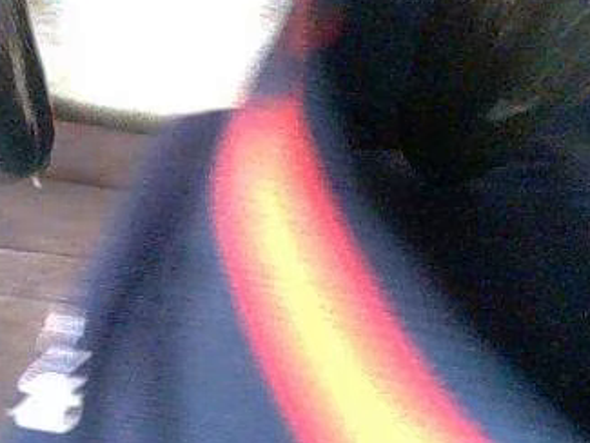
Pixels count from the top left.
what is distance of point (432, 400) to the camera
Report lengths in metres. around 0.072 metres
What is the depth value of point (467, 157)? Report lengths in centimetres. around 8.5 centimetres
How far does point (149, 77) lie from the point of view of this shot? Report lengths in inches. around 33.4 inches
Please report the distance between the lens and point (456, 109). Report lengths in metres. around 0.080 metres
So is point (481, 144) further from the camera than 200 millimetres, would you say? no
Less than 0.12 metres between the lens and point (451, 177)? yes
